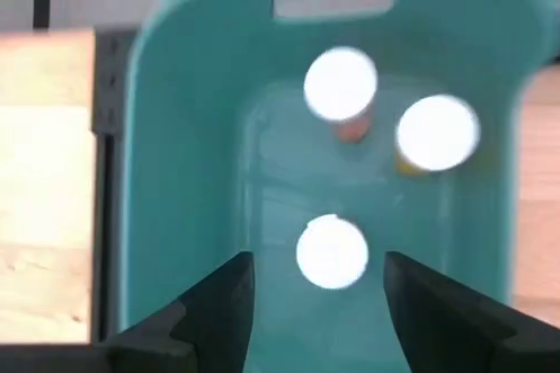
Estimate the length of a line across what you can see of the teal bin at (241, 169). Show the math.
Physical size ~ 14.5 cm
Edges: (123, 202), (515, 202)
Size in pixels = 515 - 123 = 392 px
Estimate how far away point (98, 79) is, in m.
0.203
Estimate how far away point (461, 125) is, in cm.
12.5
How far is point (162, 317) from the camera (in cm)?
6.7
